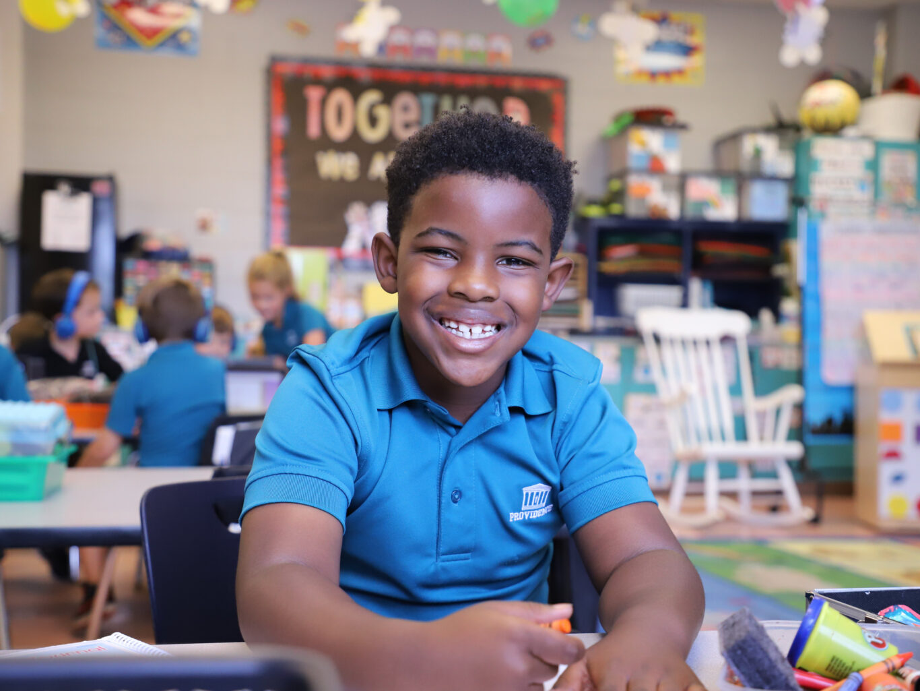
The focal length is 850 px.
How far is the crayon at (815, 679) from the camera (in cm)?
62.0
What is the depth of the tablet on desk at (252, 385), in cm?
357.8
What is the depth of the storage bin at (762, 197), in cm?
548.4
